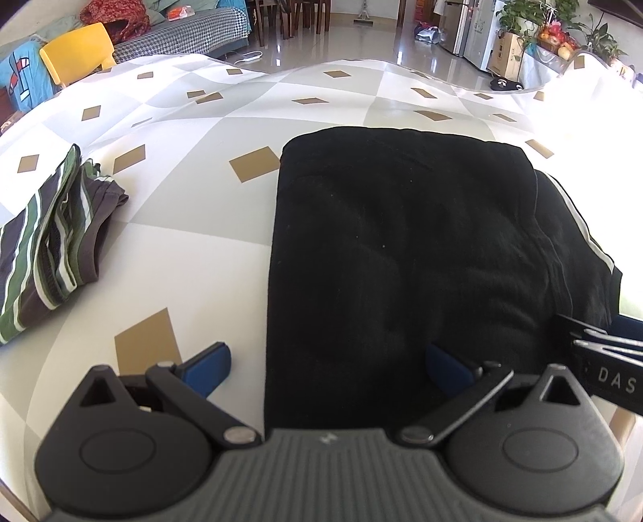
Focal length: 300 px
Out of the spot at pixel (140, 54) and the spot at pixel (354, 123), closest to the camera is the spot at pixel (354, 123).
The spot at pixel (230, 269) is at a depth of 7.4 inches.
Measured from the camera, the spot at pixel (410, 325) is 6.0 inches away.
